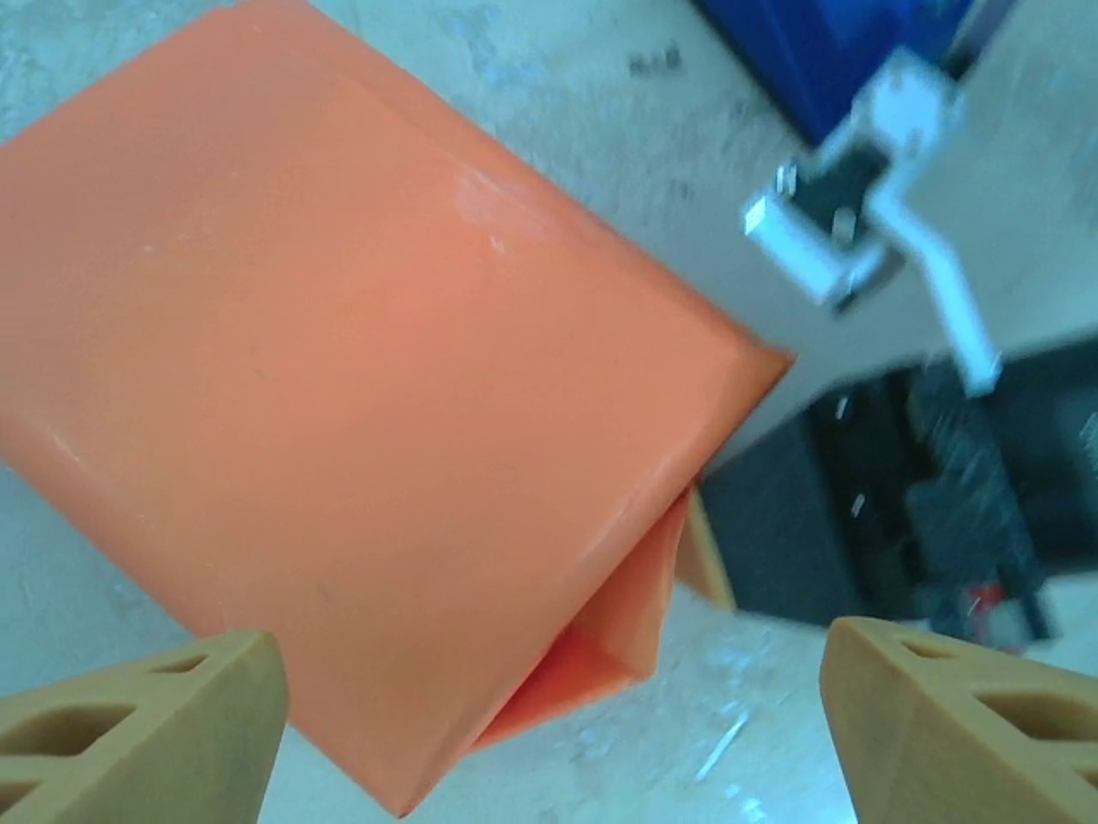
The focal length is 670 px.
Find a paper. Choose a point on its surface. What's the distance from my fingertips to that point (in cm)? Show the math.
Where the fingertips would meet: at (547, 651), depth ≈ 9.4 cm
Paper: at (343, 395), depth ≈ 17.3 cm
Forward = object depth - fingertip depth = 17.3 - 9.4 = 7.9 cm
Right of the fingertips ≈ -5.2 cm
Down from the fingertips ≈ -3.7 cm
Total distance = √(forward² + right² + down²) = √(7.9² + (-5.2)² + (-3.7)²) = 10.2 cm
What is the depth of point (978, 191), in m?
0.315
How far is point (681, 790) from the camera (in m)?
0.215
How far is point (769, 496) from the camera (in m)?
0.176
